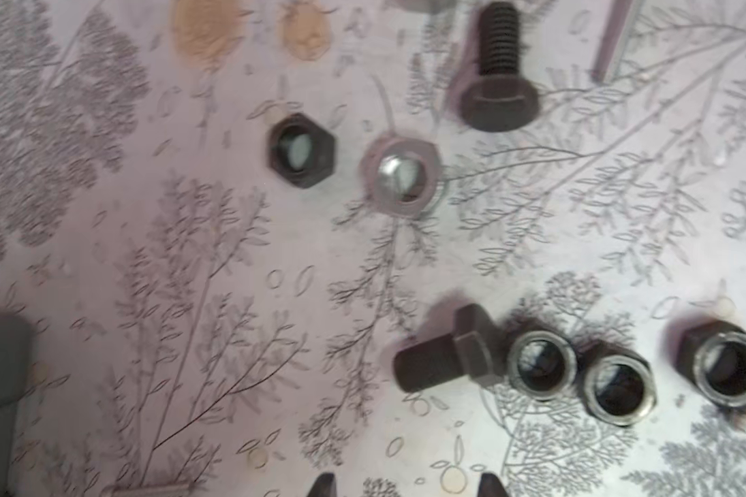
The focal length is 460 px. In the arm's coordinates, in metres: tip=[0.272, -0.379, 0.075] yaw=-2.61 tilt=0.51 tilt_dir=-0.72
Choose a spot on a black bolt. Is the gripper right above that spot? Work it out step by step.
Black bolt: at (447, 359)
Where the gripper would land: (445, 391)
Error right in the image: about 0.002 m
Error up in the image: about 0.013 m
Image right, in the arm's axes = (cos(yaw), sin(yaw)) = (cos(-2.61), sin(-2.61)) = (-0.862, -0.507)
Image up, in the arm's axes = (-sin(yaw), cos(yaw)) = (0.507, -0.862)
Move = error right * image right + error up * image up = 0.002 * (-0.862, -0.507) + 0.013 * (0.507, -0.862) = (0.005, -0.012) m
New position = tip + move = (0.272, -0.379) + (0.005, -0.012) = (0.277, -0.391) m
Distance to move = sqrt(0.005^2 + (-0.012)^2) = 0.013 m
Lined up (within 0.02 m)? 0.013 < 0.02, so yes
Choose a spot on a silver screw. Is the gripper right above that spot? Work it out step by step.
Silver screw: at (623, 15)
Where the gripper would land: (445, 391)
Error right in the image: about 0.056 m
Error up in the image: about 0.113 m
Image right, in the arm's axes = (cos(yaw), sin(yaw)) = (cos(-2.61), sin(-2.61)) = (-0.862, -0.507)
Image up, in the arm's axes = (-sin(yaw), cos(yaw)) = (0.507, -0.862)
Move = error right * image right + error up * image up = 0.056 * (-0.862, -0.507) + 0.113 * (0.507, -0.862) = (0.009, -0.126) m
New position = tip + move = (0.272, -0.379) + (0.009, -0.126) = (0.281, -0.505) m
Distance to move = sqrt(0.009^2 + (-0.126)^2) = 0.126 m
Lined up (within 0.02 m)? 0.126 >= 0.02, so no
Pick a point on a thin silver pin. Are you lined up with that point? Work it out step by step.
Thin silver pin: at (146, 492)
Where the gripper would land: (445, 391)
Error right in the image: about -0.112 m
Error up in the image: about -0.041 m
Image right, in the arm's axes = (cos(yaw), sin(yaw)) = (cos(-2.61), sin(-2.61)) = (-0.862, -0.507)
Image up, in the arm's axes = (-sin(yaw), cos(yaw)) = (0.507, -0.862)
Move = error right * image right + error up * image up = -0.112 * (-0.862, -0.507) + (-0.041) * (0.507, -0.862) = (0.076, 0.092) m
New position = tip + move = (0.272, -0.379) + (0.076, 0.092) = (0.348, -0.287) m
Distance to move = sqrt(0.076^2 + 0.092^2) = 0.119 m
Lined up (within 0.02 m)? 0.119 >= 0.02, so no
